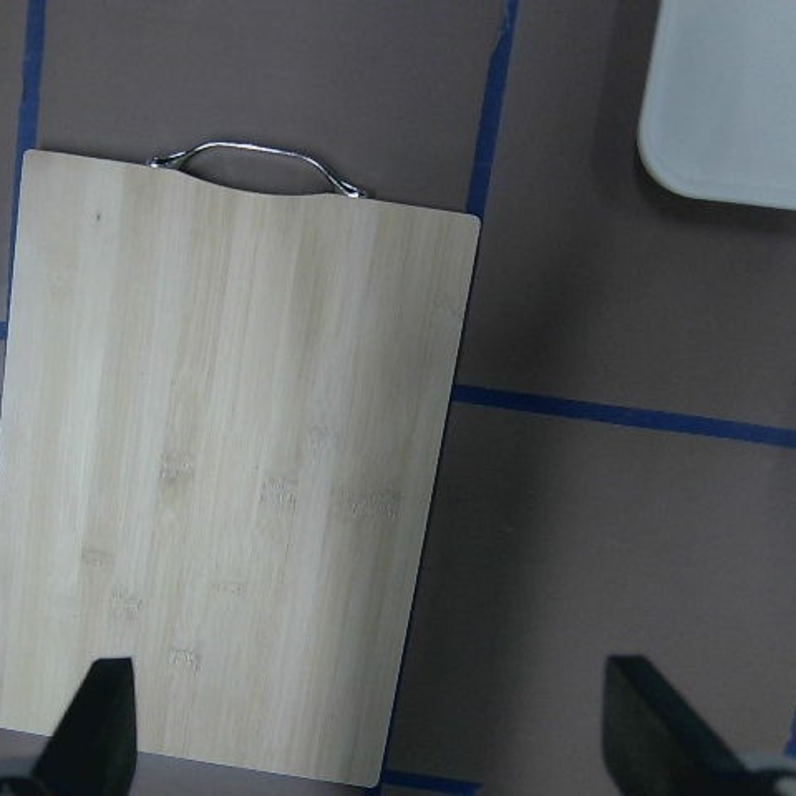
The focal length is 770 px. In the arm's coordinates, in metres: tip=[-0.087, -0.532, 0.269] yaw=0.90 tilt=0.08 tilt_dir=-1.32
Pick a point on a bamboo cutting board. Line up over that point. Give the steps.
Bamboo cutting board: pixel (229, 373)
Spot straight below the gripper: (348, 427)
Error right in the image ≈ -0.064 m
Error up in the image ≈ 0.029 m
Image right, in the arm's axes = (cos(yaw), sin(yaw)) = (cos(0.90), sin(0.90)) = (0.622, 0.783)
Image up, in the arm's axes = (-sin(yaw), cos(yaw)) = (-0.783, 0.622)
Move = error right × image right + error up × image up = -0.064 × (0.622, 0.783) + 0.029 × (-0.783, 0.622) = (-0.063, -0.032) m
Goal = tip + move = (-0.087, -0.532) + (-0.063, -0.032) = (-0.150, -0.564) m
Distance to move = √((-0.063)² + (-0.032)²) = 0.071 m
Lined up to begin with (within 0.02 m)? 0.071 ≥ 0.02, so no
